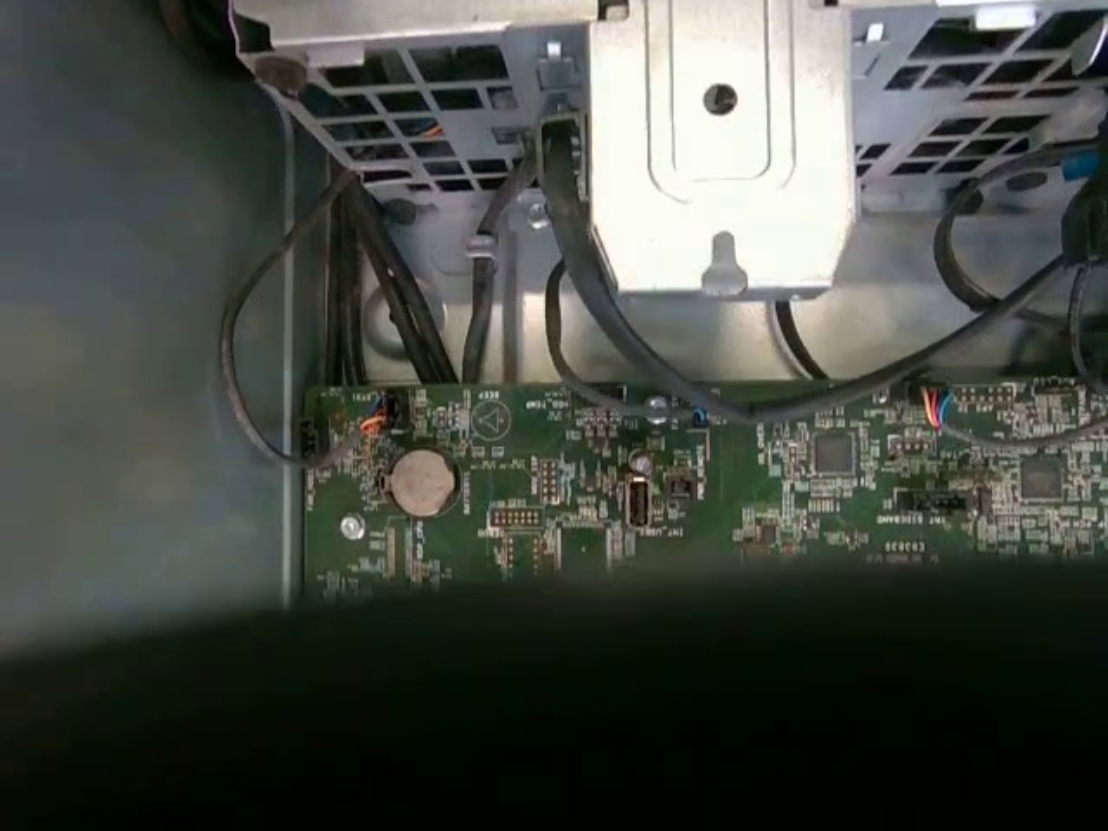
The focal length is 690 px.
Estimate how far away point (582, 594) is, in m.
0.208
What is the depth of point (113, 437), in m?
0.136
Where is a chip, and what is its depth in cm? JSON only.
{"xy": [1041, 471], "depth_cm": 19.6}
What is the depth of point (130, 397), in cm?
14.2
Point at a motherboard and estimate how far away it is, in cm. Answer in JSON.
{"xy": [471, 483], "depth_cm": 21.2}
